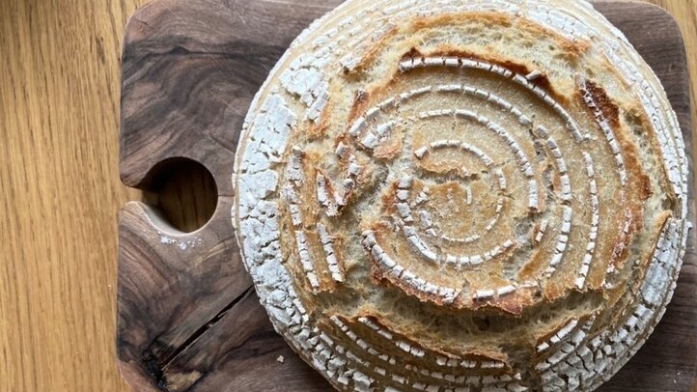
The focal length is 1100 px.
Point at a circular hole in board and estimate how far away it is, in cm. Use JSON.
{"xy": [181, 194], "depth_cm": 54.6}
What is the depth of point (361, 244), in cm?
45.4
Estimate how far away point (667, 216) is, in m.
0.465
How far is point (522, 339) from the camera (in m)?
0.456
